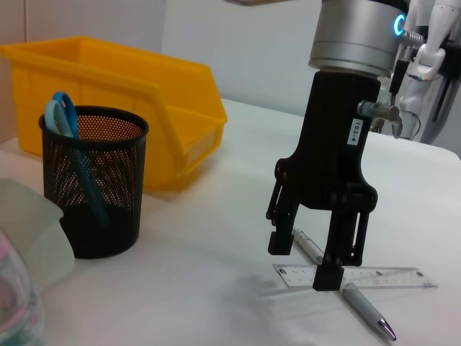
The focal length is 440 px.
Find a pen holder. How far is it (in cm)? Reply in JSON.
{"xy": [108, 155], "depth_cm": 32.4}
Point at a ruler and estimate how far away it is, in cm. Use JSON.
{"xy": [295, 275], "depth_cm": 38.0}
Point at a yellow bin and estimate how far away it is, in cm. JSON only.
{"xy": [171, 91], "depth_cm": 55.2}
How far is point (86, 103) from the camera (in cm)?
45.4
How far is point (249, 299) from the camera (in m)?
0.344
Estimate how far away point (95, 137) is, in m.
0.391
